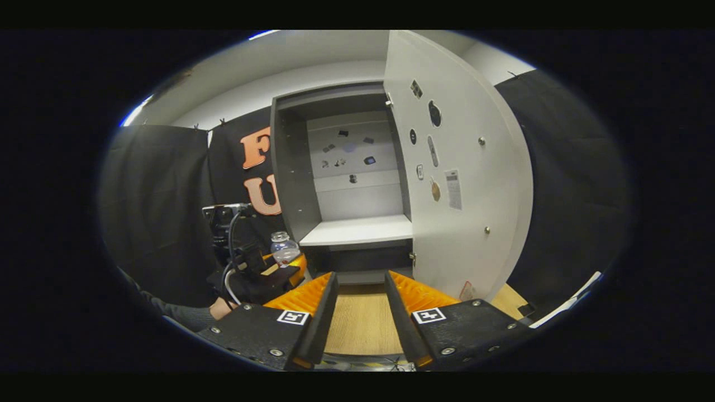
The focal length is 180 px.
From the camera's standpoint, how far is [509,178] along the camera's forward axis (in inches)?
4.06

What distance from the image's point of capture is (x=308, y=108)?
57.9 centimetres

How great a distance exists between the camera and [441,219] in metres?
0.279

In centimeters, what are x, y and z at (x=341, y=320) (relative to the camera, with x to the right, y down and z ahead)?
(-6.1, 46.0, 49.8)

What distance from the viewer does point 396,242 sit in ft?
2.931

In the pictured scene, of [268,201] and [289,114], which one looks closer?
[289,114]

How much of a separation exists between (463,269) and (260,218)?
4.149 feet

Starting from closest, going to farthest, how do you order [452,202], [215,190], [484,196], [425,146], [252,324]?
1. [252,324]
2. [484,196]
3. [452,202]
4. [425,146]
5. [215,190]

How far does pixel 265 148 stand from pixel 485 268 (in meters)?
1.268

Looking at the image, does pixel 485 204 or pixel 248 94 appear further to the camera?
pixel 248 94

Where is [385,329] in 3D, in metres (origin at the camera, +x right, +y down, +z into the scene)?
(0.083, 0.440, 0.420)

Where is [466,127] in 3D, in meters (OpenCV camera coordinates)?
(0.117, -0.097, 0.148)

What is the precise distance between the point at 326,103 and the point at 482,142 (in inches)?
24.24

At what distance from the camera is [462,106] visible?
0.452ft

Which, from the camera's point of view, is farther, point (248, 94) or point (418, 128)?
point (248, 94)

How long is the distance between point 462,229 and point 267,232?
1260mm

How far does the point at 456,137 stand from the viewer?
17.6 centimetres

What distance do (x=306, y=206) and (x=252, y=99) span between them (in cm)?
130.6

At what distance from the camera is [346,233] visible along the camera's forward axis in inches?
24.91

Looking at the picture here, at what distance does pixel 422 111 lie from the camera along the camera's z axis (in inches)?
9.99

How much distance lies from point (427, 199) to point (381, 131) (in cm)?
60.5

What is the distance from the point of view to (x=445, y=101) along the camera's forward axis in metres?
0.169

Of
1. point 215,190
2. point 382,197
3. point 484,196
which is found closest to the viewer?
point 484,196
